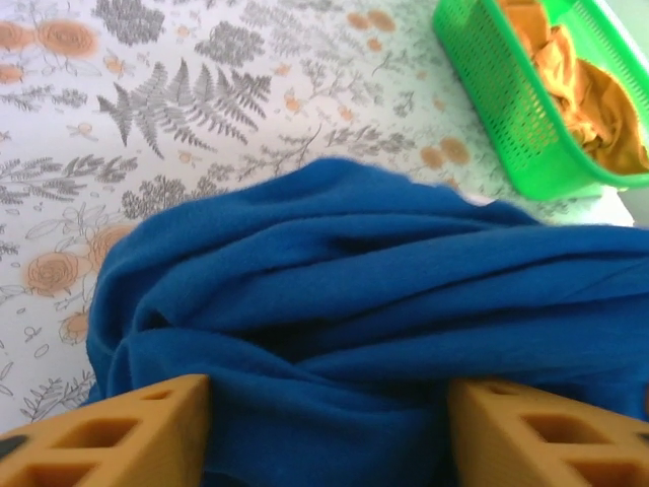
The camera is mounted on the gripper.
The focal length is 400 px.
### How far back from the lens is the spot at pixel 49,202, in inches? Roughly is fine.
approx. 10 in

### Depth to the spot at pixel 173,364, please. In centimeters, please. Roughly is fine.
approx. 9 cm

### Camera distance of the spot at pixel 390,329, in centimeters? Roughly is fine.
approx. 9 cm

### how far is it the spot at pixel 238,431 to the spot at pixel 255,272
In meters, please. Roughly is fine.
approx. 0.04 m

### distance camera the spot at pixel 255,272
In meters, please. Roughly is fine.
approx. 0.09 m

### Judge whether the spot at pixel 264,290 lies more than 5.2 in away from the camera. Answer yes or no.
no

